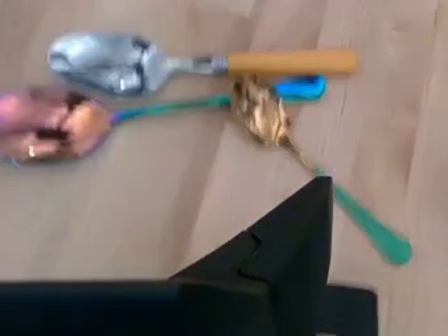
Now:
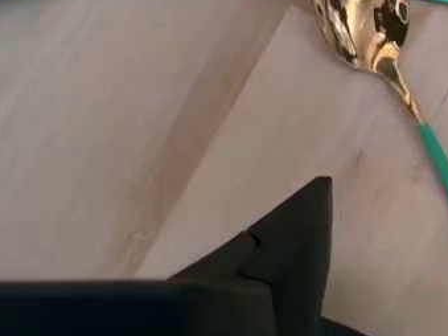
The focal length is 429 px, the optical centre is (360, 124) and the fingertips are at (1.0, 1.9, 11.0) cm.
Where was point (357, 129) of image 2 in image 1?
[278, 181]
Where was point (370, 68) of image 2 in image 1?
[275, 144]
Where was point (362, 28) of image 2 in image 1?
[265, 125]
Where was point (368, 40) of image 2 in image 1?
[269, 130]
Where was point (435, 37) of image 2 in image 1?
[307, 121]
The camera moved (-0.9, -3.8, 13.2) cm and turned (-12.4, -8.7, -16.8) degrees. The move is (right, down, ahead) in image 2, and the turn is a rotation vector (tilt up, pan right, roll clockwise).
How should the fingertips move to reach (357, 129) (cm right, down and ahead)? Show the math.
In image 1: (278, 181)
Lens distortion: small
Without the rotation = (278, 181) rotated by (12.4, 8.7, 16.8) degrees = (344, 72)
Shift in y = 72 - 129 = -57 px
Pixels from centre = 72 - 124 = -52 px
Depth = (focal length × move down - pixels from centre × move ahead) / shift = (429 × (-3.8) - (-52) × 13.2) / (-57) = (-1630.2 - (-686.4)) / (-57) = -943.8 / (-57) = 16.6 cm
Right of the camera = (x - centre x) × depth / focal length = (357 - 360) × 16.6 / 429 = -0.1 cm
Down from the camera = (y - centre y) × depth / focal length = (129 - 124) × 16.6 / 429 = 0.2 cm
From the fingertips = (right, down, depth) - fingertips = (-0.1, 0.2, 16.6) - (1.0, 1.9, 11.0) = (-1.1, -1.7, 5.6) cm
Between the fingers? no
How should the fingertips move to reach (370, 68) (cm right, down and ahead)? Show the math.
In image 1: (275, 144)
Lens distortion: small
Without the rotation = (275, 144) rotated by (12.4, 8.7, 16.8) degrees = (351, 36)
Shift in y = 36 - 68 = -32 px
Pixels from centre = 36 - 124 = -88 px
Depth = (focal length × move down - pixels from centre × move ahead) / shift = (429 × (-3.8) - (-88) × 13.2) / (-32) = (-1630.2 - (-1161.6)) / (-32) = -468.6 / (-32) = 14.6 cm
Right of the camera = (x - centre x) × depth / focal length = (370 - 360) × 14.6 / 429 = 0.3 cm
Down from the camera = (y - centre y) × depth / focal length = (68 - 124) × 14.6 / 429 = -1.9 cm
From the fingertips = (right, down, depth) - fingertips = (0.3, -1.9, 14.6) - (1.0, 1.9, 11.0) = (-0.7, -3.8, 3.6) cm
Between the fingers? no
